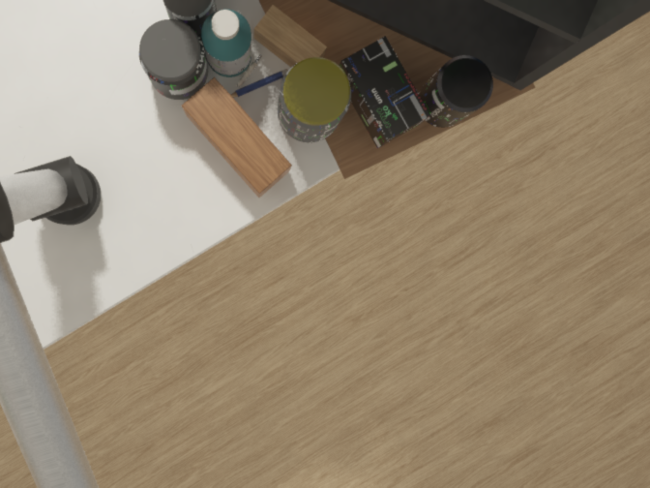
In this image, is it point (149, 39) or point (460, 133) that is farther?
point (460, 133)

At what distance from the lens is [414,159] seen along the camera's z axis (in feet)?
5.868

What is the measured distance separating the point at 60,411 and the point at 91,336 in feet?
3.677

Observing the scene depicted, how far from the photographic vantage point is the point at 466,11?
1.046 meters

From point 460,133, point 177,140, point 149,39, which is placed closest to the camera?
point 149,39

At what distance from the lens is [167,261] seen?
102.5cm

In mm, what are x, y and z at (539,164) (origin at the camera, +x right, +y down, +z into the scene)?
(476, -178, 1813)

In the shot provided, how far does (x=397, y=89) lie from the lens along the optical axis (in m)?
0.977

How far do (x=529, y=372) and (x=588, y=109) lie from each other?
599mm

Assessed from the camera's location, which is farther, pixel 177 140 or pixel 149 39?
pixel 177 140

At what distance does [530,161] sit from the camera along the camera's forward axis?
5.943 ft

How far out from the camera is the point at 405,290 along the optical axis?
1783 millimetres

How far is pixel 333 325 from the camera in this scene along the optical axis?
1.768 m

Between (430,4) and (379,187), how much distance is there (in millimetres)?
761

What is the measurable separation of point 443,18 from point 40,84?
523 mm

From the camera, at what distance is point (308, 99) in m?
0.905

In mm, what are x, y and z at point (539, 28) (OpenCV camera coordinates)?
(275, -277, 1049)

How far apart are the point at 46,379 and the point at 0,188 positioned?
0.153m

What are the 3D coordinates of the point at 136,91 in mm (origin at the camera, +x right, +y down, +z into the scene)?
(-241, -195, 1024)

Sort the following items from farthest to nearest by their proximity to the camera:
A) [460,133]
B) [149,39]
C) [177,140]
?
[460,133] → [177,140] → [149,39]

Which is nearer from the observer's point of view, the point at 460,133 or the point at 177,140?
the point at 177,140

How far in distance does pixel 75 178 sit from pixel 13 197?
9.82 inches

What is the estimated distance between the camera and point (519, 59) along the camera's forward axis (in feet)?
3.451
